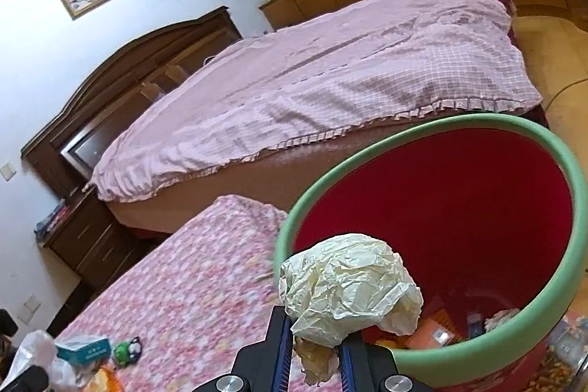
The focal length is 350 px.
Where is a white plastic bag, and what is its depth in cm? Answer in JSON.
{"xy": [345, 284], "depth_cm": 10.3}
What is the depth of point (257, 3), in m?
2.95
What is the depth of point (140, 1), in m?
2.01
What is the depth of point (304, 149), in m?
0.77
